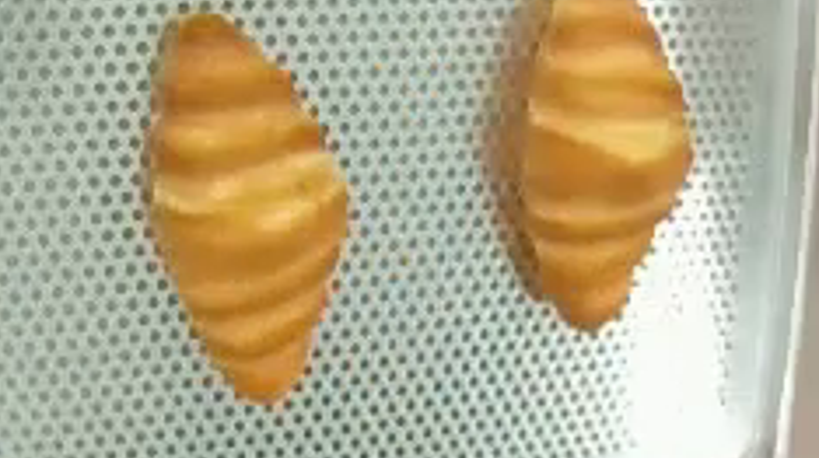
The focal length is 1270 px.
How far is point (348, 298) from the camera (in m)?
0.500
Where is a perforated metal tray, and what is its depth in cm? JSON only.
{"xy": [61, 442], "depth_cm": 49.0}
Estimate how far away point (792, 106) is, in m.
0.526
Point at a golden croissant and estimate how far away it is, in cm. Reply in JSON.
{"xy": [246, 183], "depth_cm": 43.4}
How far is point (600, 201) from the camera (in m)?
0.465
